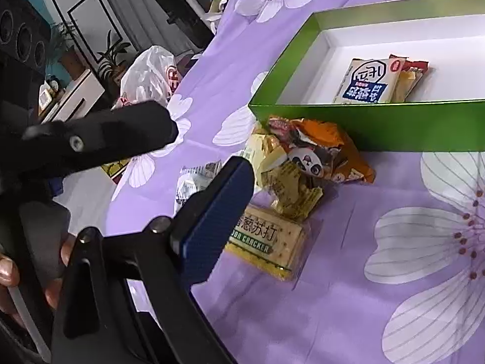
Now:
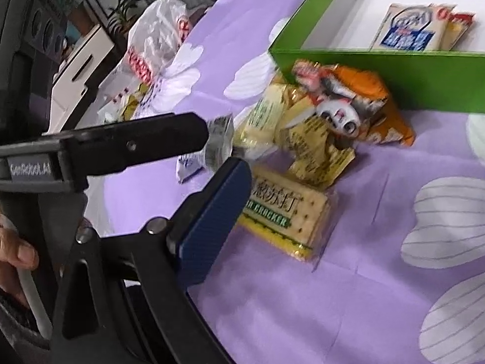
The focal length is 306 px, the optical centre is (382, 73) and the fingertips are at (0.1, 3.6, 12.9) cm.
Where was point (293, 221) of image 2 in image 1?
[274, 248]
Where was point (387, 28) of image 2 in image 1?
[348, 81]
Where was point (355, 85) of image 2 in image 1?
[317, 135]
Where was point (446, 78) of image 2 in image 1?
[398, 124]
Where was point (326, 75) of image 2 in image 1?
[294, 128]
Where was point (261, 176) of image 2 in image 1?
[247, 212]
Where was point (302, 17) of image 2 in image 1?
[277, 72]
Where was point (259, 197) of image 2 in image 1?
[246, 229]
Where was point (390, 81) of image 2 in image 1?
[349, 130]
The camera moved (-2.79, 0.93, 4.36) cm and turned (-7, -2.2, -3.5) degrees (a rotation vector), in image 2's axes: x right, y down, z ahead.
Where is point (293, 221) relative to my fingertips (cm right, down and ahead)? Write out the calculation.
In image 1: (274, 248)
Lens distortion: too large to triangulate
Depth ≈ 19.8 cm
Right of the camera ≈ -6.5 cm
Down from the camera ≈ 10.8 cm
From the fingertips = (right, down, depth) - fingertips = (-6.5, 10.8, 19.8) - (0.1, 3.6, 12.9) = (-6.6, 7.2, 6.9) cm
Between the fingers? no
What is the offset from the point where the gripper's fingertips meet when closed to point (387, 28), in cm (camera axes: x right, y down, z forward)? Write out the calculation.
In image 1: (348, 81)
Lens distortion: small
Without the rotation = (348, 81) rotated by (7, 2.2, 3.5) degrees = (360, 42)
Disparity in x = 360 - 387 = -27 px
Pixels from centre = 360 - 382 = -22 px
Depth = (focal length · move right - pixels from centre · move ahead) / disparity = (306 · (-2.79) - (-22) · 4.36) / (-27) = (-853.74 - (-95.92)) / (-27) = -757.82 / (-27) = 28.1 cm
Right of the camera = (x - centre x) · depth / focal length = (387 - 382) · 28.1 / 306 = 0.5 cm
Down from the camera = (y - centre y) · depth / focal length = (28 - 73) · 28.1 / 306 = -4.1 cm
From the fingertips = (right, down, depth) - fingertips = (0.5, -4.1, 28.1) - (0.1, 3.6, 12.9) = (0.4, -7.7, 15.2) cm
Between the fingers? no
